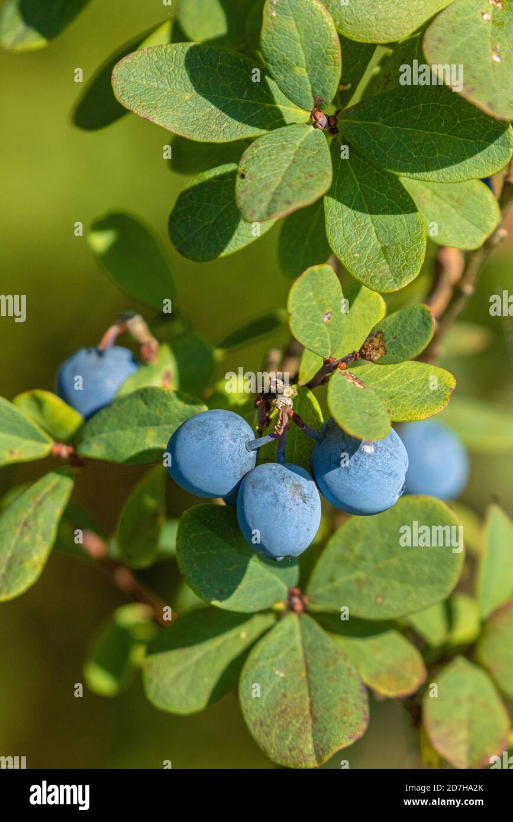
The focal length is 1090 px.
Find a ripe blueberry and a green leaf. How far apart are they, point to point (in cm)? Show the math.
Ripe blueberry: at (278, 510), depth ~ 9.0 cm
Green leaf: at (202, 92), depth ~ 9.5 cm
Gap across the image ~ 3.7 cm
Depth gap = 9.5 - 9.0 = 0.5 cm
Total distance = sqrt(gap across the image**2 + depth gap**2) = sqrt(3.7**2 + 0.5**2) = 3.7 cm
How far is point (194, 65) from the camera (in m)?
0.10
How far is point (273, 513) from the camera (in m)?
0.09
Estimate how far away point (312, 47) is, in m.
0.09
